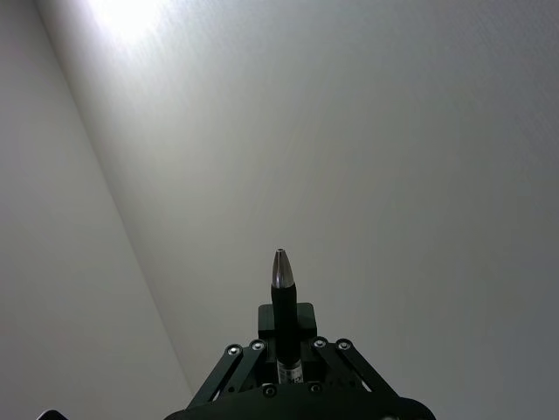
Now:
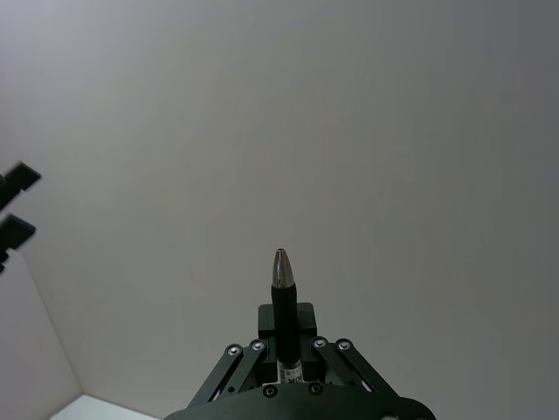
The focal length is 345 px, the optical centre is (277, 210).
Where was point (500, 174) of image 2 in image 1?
out of view
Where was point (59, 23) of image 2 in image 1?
[202, 179]
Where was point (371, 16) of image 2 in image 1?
[488, 152]
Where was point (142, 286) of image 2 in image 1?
hidden
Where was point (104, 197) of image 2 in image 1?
[246, 315]
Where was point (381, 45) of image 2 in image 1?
[505, 176]
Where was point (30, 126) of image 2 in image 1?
[181, 257]
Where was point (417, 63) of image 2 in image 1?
[552, 188]
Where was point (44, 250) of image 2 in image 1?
[194, 360]
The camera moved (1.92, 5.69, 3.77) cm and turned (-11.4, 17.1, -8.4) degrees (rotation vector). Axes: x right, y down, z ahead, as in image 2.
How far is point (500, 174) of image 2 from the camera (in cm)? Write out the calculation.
Match in image 1: out of view, so can't triangulate
Estimated depth ≈ 23.2 cm
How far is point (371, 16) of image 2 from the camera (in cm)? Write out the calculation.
Match in image 1: (488, 152)
Lens distortion: small
Without the rotation = (488, 152) rotated by (11.4, -17.1, 8.4) degrees = (381, 113)
Shift in y = 113 - 16 = 97 px
Pixels from centre = 113 - 210 = -97 px
Depth = (focal length · move down - pixels from centre · move ahead) / shift = (345 · 5.69 - (-97) · 3.77) / 97 = (1963.05 - (-365.69)) / 97 = 2328.74 / 97 = 24.0 cm
